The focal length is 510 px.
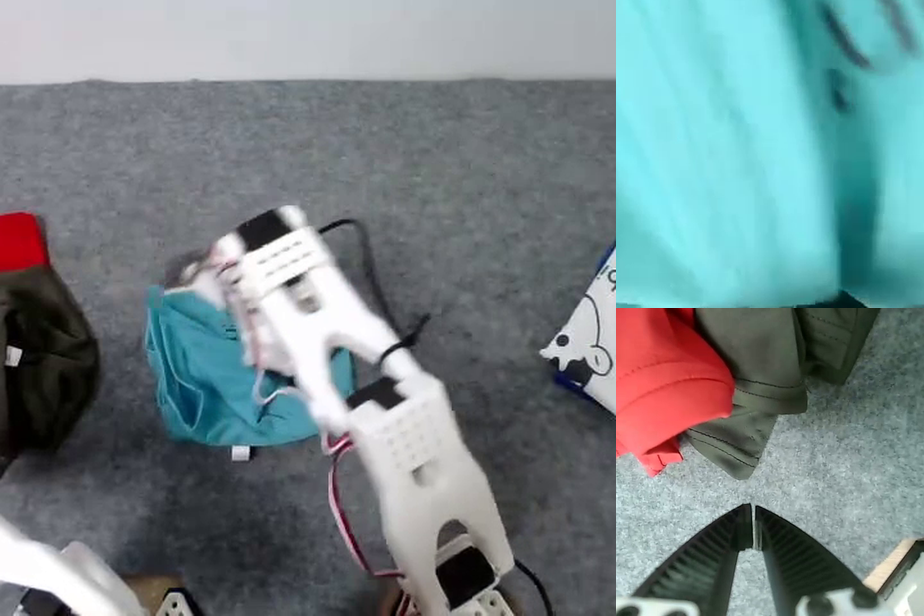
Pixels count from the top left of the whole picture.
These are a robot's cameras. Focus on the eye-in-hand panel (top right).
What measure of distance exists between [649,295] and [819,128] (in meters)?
0.06

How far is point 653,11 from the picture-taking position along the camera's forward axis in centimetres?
10.1

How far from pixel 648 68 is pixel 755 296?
55 millimetres

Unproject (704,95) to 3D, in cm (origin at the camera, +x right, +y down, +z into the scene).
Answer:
(-1.3, -1.2, 10.6)

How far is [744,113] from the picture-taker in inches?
4.15

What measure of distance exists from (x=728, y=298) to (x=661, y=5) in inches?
2.50

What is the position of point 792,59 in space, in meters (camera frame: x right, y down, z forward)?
(0.004, -0.018, 0.100)

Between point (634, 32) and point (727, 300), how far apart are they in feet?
0.20

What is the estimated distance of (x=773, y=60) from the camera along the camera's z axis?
0.10 meters

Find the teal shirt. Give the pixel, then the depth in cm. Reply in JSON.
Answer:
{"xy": [678, 129], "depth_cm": 11.0}

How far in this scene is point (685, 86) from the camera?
0.11 meters

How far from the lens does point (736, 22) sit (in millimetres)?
98

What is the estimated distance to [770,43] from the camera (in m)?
0.10

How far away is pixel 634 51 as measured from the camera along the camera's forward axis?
0.10 meters

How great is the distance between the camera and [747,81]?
103 millimetres
